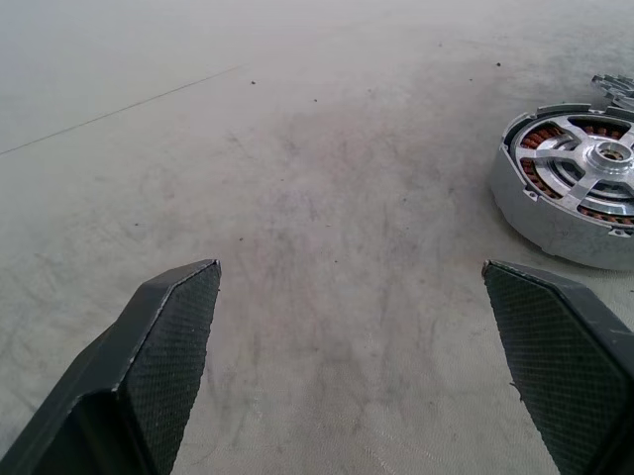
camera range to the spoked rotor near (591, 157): 17.8 cm.
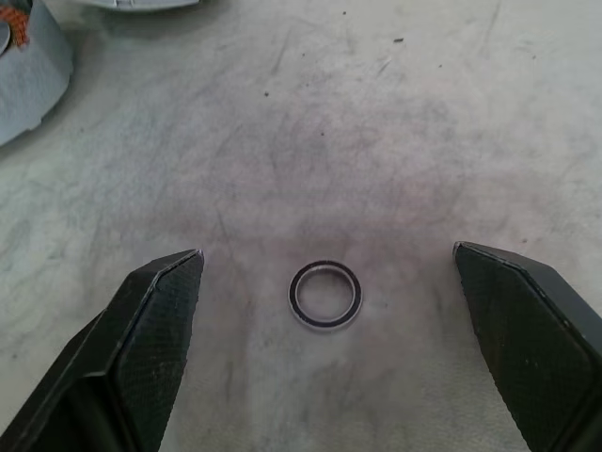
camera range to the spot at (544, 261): 10.4 cm.
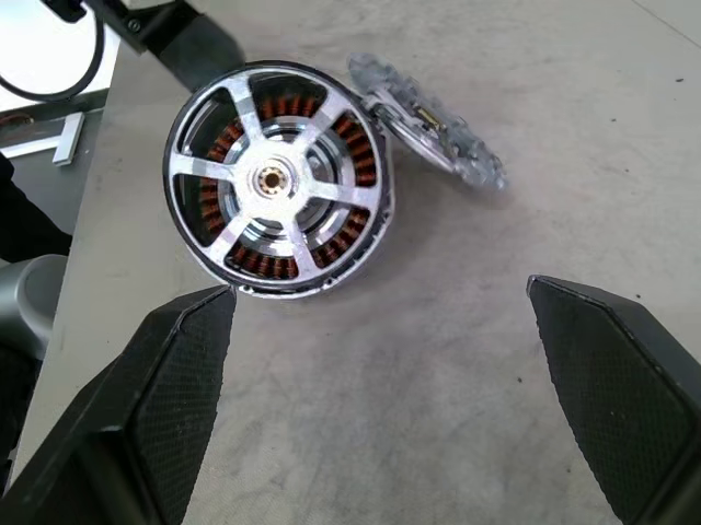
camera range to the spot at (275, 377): 16.2 cm.
